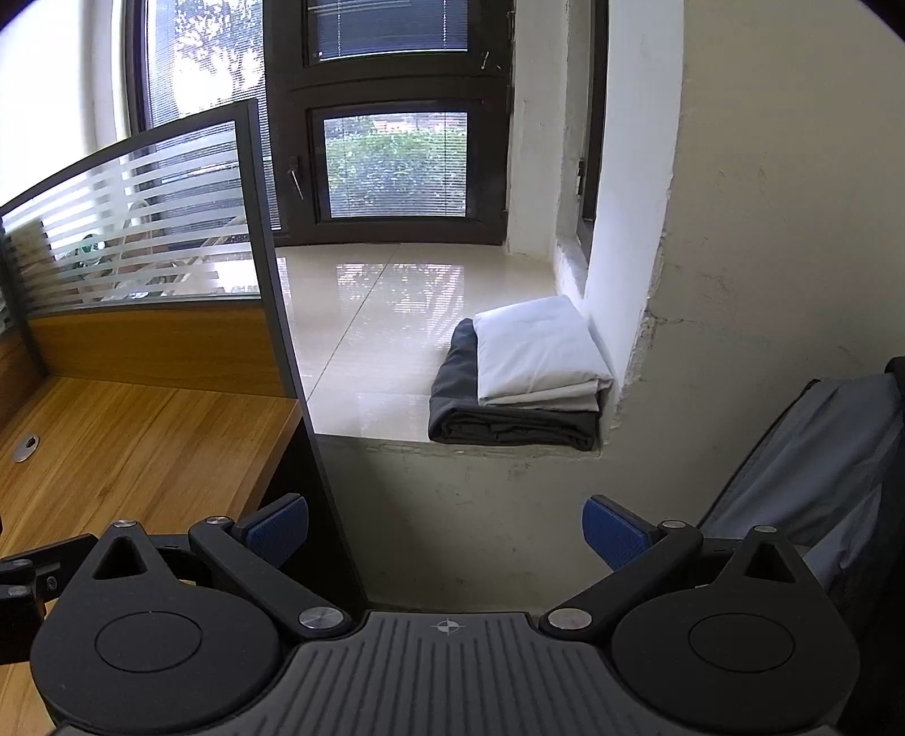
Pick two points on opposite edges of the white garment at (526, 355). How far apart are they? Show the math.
Actual span ~ 19.1 cm
Edges: (477, 358), (598, 351)
Span in the image = sqrt((598 - 477)**2 + (358 - 351)**2) = 121 px
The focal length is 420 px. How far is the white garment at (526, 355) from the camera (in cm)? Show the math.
Depth = focal length * actual span / span in the image = 420 * 19.1 / 121 = 66.3 cm
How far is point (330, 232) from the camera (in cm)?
130.1
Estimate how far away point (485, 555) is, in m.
0.752
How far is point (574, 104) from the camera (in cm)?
93.8
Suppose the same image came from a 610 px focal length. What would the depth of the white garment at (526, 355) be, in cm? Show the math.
Depth = focal length * actual span / span in the image = 610 * 19.1 / 121 = 96.3 cm
